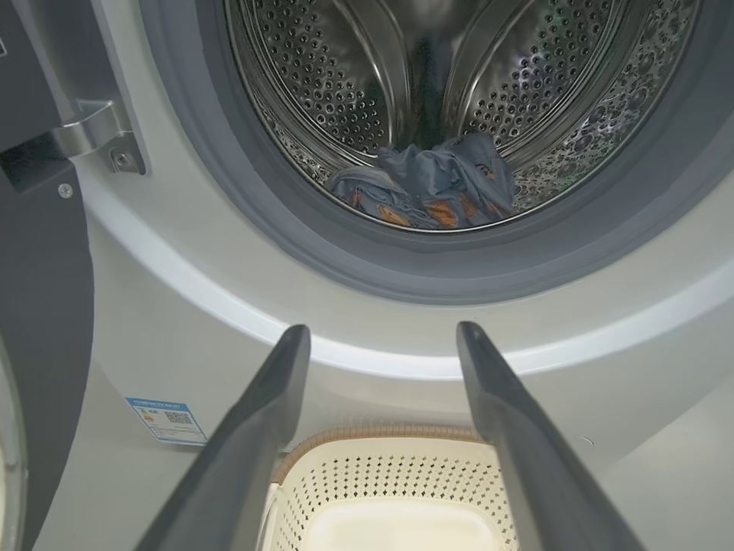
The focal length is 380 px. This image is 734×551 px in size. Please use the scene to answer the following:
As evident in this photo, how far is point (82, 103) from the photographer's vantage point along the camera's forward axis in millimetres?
176

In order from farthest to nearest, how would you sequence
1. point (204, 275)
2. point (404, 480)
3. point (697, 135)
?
point (404, 480) > point (204, 275) > point (697, 135)

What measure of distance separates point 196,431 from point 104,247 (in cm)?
23.8

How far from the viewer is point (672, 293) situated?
26.1cm

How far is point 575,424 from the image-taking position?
1.173ft

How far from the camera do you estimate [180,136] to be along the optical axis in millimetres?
192

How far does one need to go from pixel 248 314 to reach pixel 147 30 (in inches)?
7.47

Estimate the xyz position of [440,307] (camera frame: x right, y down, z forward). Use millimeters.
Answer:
(57, 24, 289)

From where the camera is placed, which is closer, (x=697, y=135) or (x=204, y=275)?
(x=697, y=135)

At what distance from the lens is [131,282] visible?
254mm

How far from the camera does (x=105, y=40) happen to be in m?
0.161

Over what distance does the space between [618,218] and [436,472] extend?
29.8cm

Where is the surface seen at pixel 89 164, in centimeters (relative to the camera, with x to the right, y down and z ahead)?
(-15.3, -6.1, 20.5)

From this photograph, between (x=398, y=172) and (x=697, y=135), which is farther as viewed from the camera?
(x=398, y=172)

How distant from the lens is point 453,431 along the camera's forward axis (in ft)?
1.160

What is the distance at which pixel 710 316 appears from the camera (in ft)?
0.812

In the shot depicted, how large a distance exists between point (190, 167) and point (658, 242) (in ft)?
0.943

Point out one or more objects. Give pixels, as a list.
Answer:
- drum [346,76]
